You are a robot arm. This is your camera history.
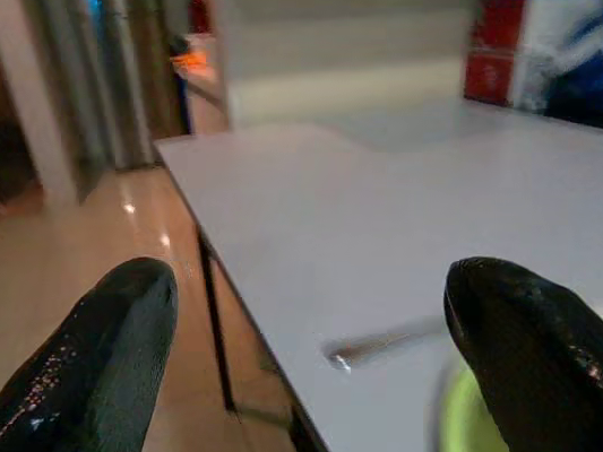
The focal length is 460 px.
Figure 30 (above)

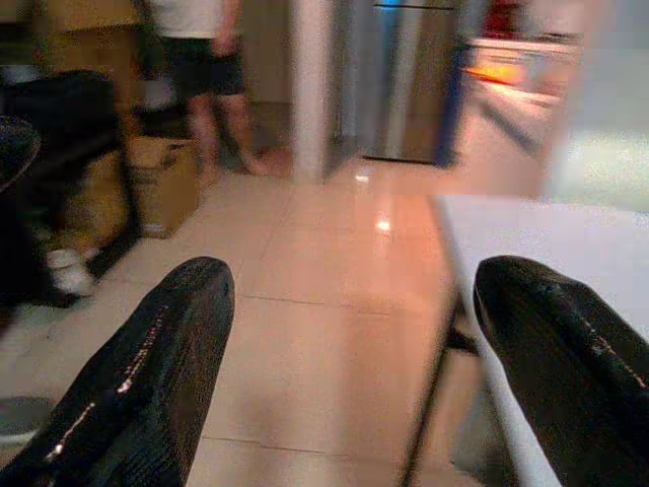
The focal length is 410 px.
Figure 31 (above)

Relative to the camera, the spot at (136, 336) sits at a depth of 65 mm.
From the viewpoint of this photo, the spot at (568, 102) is 548 mm away.
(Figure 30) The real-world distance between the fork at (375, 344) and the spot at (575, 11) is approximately 912 mm.
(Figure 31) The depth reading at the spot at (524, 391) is 83 mm.
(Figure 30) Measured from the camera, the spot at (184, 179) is 683 mm away.
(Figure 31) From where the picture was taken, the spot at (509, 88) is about 918 mm away.
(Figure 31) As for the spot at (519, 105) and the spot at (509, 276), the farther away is the spot at (519, 105).
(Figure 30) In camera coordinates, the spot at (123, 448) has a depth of 70 mm.
